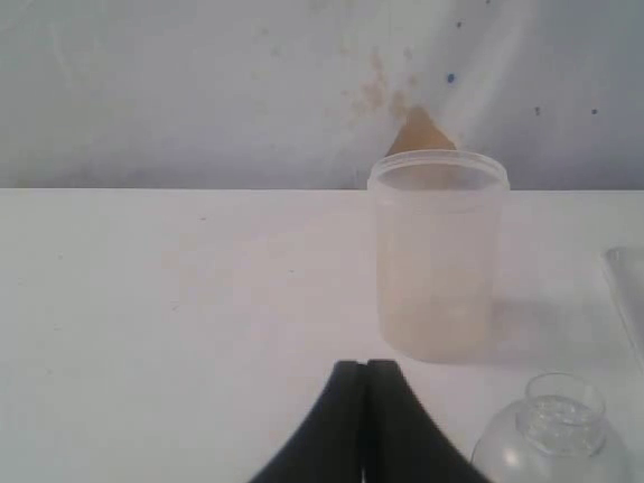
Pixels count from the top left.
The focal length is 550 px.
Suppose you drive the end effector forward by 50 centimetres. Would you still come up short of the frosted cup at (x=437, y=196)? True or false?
false
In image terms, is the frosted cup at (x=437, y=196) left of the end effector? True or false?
false
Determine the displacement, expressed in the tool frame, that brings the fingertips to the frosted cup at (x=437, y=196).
5.0 centimetres to the right, 2.3 centimetres down, 23.7 centimetres forward
